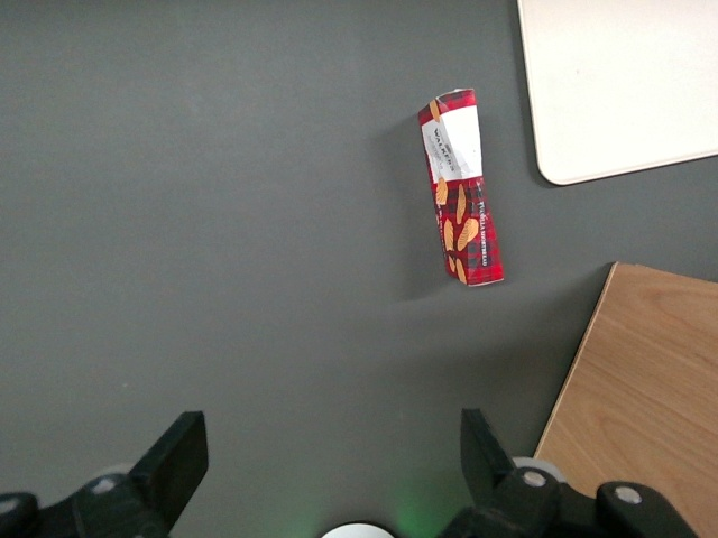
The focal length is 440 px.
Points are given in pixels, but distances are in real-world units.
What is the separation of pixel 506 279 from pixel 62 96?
0.610 m

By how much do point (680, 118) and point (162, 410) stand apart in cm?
80.0

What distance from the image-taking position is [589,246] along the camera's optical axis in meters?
0.589

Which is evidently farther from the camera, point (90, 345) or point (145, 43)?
point (90, 345)

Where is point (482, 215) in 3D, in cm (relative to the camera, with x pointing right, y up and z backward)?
(13.0, 6.4, -46.9)

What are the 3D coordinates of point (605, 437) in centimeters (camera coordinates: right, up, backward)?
(28.0, -18.8, -49.8)

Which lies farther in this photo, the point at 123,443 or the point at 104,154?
the point at 123,443

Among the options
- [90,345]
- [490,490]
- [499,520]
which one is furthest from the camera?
[90,345]

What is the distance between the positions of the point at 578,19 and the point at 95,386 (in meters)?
0.794

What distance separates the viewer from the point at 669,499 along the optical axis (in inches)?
15.73

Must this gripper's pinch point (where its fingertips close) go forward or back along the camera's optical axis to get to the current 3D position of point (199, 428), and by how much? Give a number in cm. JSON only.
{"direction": "back", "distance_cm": 2.1}

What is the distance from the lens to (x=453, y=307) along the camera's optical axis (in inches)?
23.52

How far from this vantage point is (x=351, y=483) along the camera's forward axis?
641 mm

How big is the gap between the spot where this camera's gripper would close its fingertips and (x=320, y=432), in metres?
0.494

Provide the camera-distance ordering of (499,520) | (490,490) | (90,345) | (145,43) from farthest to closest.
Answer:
1. (90,345)
2. (145,43)
3. (490,490)
4. (499,520)

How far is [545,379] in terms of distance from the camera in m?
0.621

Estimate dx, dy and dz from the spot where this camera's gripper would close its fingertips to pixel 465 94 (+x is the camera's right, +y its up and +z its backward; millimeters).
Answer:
(117, 236, -278)

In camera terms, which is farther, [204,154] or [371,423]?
[371,423]

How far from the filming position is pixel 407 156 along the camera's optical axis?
0.558 meters

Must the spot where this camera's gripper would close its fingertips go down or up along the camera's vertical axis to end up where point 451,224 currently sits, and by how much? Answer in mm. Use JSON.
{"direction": "up", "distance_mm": 113}

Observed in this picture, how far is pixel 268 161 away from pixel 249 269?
142 millimetres

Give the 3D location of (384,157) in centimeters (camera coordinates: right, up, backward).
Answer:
(2.8, 15.1, -55.7)

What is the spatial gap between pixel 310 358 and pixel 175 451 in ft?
1.588

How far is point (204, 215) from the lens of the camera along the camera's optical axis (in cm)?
56.2

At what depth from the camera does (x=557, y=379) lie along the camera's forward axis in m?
0.621

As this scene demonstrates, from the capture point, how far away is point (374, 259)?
58.1 cm

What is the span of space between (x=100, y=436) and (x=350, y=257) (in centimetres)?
43.8
